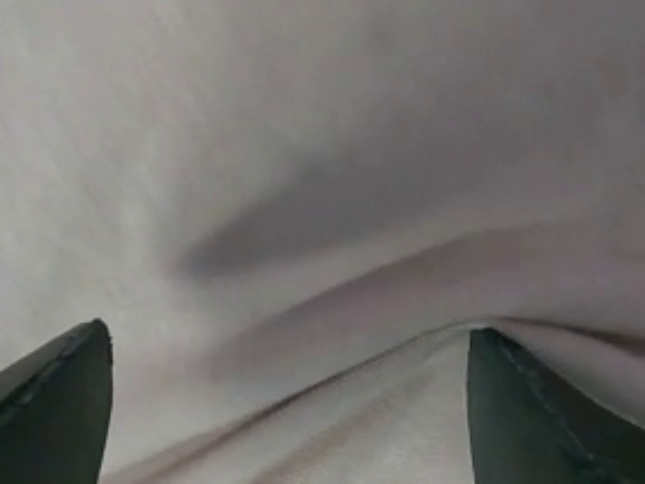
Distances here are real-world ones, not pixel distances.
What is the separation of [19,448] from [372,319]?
0.215 ft

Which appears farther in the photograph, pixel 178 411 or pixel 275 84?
pixel 178 411

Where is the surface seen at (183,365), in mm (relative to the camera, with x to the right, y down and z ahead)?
(-26, 23, 170)

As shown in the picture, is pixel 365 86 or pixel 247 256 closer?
pixel 365 86

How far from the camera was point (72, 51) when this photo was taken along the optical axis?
14.8 centimetres

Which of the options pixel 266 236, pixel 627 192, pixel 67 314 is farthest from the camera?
pixel 67 314

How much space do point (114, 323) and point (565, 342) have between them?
83mm

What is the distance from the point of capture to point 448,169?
13.6 cm

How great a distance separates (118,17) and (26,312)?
0.218ft

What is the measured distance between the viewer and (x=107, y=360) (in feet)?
0.476

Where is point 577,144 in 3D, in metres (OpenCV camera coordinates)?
(0.036, -0.014, 0.128)

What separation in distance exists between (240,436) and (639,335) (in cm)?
7.7

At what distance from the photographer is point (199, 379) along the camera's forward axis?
170 millimetres

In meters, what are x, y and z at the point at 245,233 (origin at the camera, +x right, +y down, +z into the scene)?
(-0.013, -0.001, 0.152)

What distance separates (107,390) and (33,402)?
1.44 inches

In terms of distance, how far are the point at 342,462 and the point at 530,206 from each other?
64mm

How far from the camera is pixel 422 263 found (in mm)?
144

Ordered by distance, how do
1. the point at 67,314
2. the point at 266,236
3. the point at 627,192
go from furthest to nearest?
the point at 67,314
the point at 266,236
the point at 627,192

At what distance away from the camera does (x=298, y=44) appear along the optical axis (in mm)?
134

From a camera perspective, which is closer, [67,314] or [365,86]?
[365,86]

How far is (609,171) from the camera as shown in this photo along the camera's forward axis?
12.8cm

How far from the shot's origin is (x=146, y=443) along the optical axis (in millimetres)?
182

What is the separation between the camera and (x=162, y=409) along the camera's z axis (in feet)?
0.578
